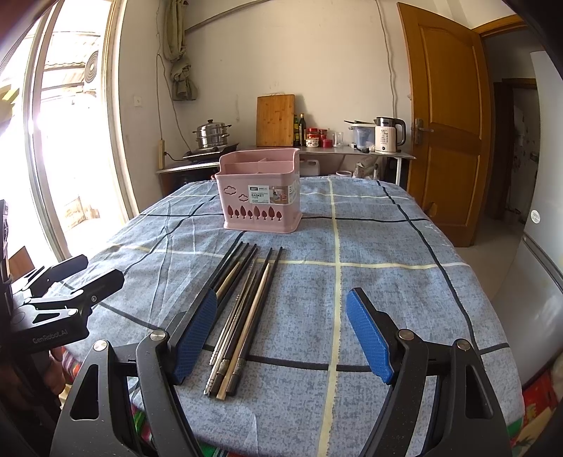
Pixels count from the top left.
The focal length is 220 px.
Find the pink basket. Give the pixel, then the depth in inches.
[260, 192], 14.5 inches
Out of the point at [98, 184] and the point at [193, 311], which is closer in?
point at [193, 311]
